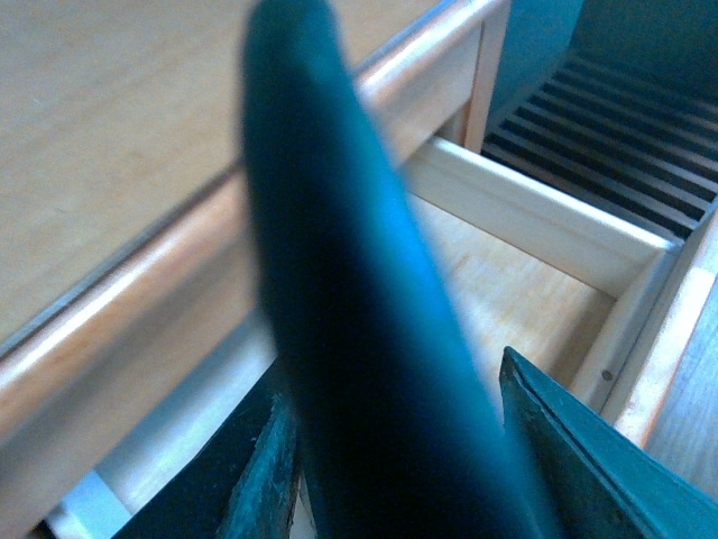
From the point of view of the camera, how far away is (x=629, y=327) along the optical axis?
0.880 feet

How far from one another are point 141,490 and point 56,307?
170 millimetres

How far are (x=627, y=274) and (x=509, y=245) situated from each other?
0.09 metres

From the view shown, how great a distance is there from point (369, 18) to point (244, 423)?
0.23 m

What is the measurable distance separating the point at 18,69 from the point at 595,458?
1.078 ft

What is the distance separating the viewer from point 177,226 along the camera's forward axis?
0.17 m

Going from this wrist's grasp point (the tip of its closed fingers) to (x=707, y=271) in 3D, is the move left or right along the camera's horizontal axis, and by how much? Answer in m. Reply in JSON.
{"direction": "right", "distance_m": 0.188}

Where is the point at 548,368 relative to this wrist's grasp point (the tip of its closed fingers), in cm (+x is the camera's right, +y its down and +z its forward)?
(12.6, 4.5, 21.6)

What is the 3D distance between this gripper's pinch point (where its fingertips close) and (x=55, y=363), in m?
0.12

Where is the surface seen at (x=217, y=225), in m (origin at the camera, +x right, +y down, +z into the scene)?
(-0.057, -0.020, 0.181)

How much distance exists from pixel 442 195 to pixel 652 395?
22.9 centimetres

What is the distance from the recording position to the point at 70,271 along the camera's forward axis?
16.4cm

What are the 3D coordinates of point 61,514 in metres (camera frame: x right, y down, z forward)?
(-0.138, 0.111, 0.206)

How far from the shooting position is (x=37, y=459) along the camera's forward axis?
0.18 meters

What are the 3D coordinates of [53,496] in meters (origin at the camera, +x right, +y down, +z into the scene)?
(-0.134, 0.097, 0.195)

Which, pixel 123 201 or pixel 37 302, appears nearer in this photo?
pixel 37 302

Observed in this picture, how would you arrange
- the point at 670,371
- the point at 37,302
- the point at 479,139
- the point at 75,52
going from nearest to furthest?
the point at 37,302
the point at 670,371
the point at 75,52
the point at 479,139

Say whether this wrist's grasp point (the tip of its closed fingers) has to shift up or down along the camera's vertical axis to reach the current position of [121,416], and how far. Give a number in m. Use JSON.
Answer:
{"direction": "down", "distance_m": 0.043}

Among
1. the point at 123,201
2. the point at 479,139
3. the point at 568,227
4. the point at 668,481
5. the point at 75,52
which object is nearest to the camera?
the point at 668,481

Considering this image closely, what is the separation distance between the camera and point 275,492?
7.3cm

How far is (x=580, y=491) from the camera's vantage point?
6.7cm

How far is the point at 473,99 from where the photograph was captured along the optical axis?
0.33m

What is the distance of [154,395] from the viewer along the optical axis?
0.22 m

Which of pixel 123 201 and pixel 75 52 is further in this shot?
pixel 75 52

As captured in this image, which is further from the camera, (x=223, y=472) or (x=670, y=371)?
(x=670, y=371)

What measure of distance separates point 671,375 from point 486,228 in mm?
195

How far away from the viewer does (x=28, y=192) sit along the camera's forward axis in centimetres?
19.1
